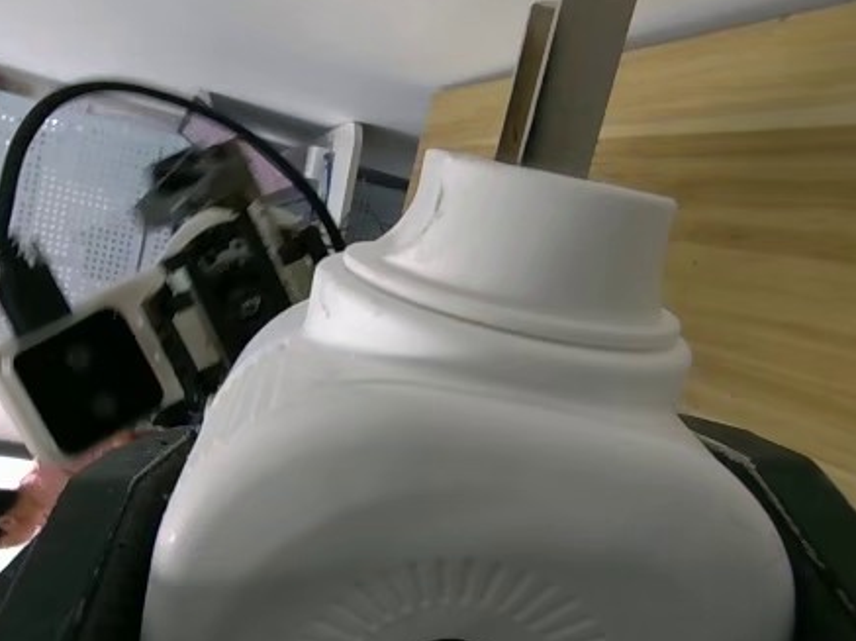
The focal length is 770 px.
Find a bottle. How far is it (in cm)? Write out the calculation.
Position in the image: (465, 592)
Edge pixels: (175, 493), (747, 493)
Apparent size = 747 - 175 = 572 px
True size ≈ 4.9 cm
Depth = focal length * true size / apparent size = 770 * 4.9 / 572 = 6.6 cm
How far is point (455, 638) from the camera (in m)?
0.070
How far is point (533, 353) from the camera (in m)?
0.065
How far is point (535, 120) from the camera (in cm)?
7.3
